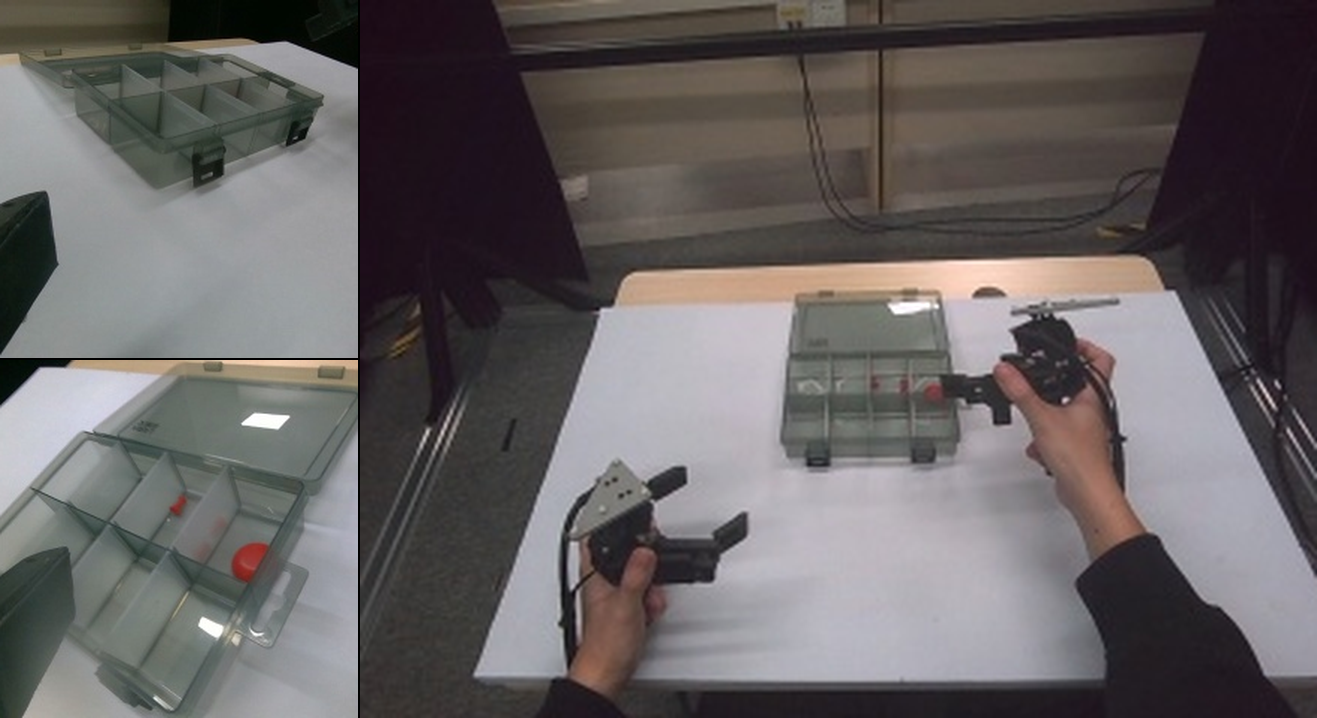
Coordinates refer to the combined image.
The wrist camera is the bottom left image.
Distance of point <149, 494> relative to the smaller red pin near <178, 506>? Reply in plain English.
Straight line: 28 millimetres.
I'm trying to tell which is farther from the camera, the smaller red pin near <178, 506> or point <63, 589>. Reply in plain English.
Looks like the smaller red pin near <178, 506>.
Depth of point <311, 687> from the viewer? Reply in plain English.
It's 154 millimetres away.
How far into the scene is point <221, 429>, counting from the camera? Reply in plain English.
Looks like 272 millimetres.
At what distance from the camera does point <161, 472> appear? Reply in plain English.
Looks like 223 millimetres.
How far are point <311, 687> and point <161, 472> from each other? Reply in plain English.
approx 156 millimetres
